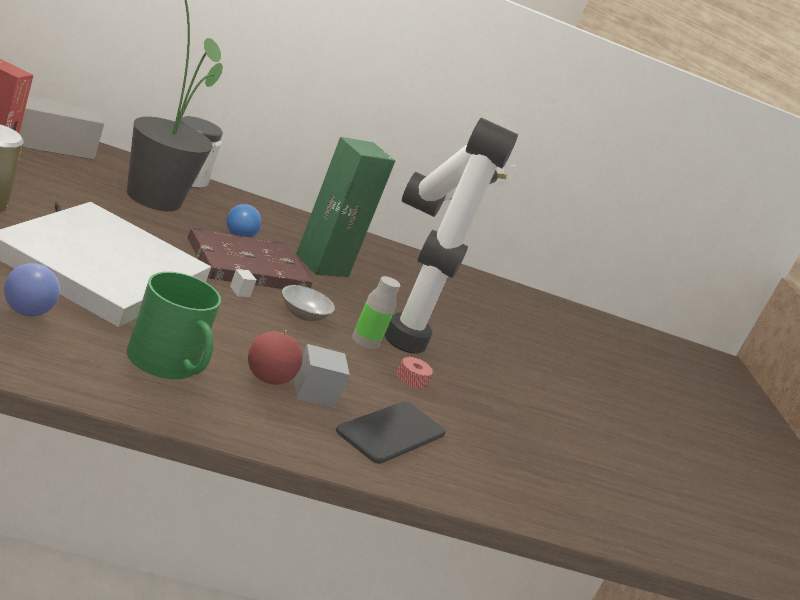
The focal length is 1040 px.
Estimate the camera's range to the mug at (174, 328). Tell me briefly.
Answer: Depth: 123 cm.
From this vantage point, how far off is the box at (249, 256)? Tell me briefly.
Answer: I'd estimate 161 cm.
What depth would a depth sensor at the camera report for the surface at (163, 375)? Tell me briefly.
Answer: 126 cm.
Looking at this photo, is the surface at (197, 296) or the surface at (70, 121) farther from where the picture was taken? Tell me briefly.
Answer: The surface at (70, 121).
